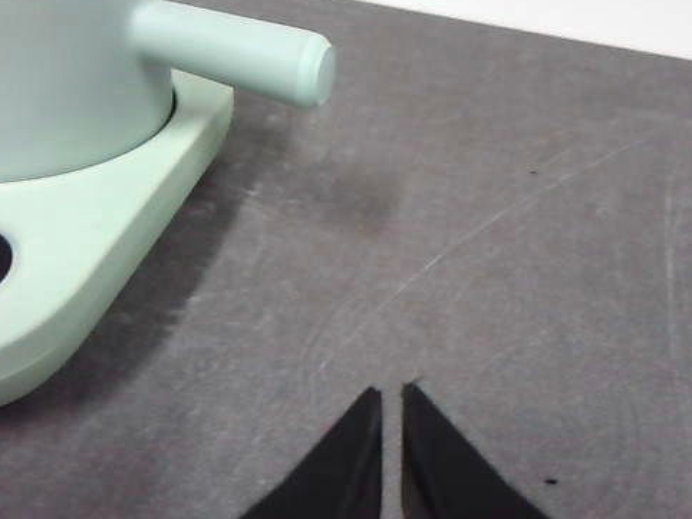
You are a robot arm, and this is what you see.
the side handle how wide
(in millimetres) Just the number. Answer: 29
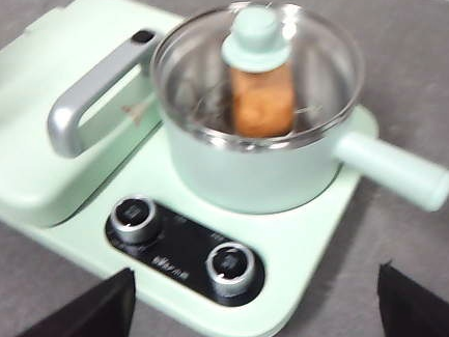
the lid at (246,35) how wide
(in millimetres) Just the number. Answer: 103
